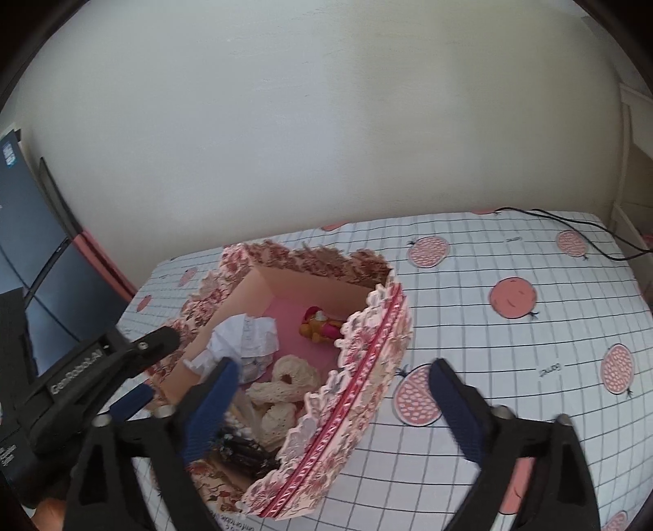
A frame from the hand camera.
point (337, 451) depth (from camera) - 176 mm
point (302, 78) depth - 323 mm
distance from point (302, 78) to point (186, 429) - 489 mm
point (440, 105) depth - 303 mm
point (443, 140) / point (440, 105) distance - 65 mm
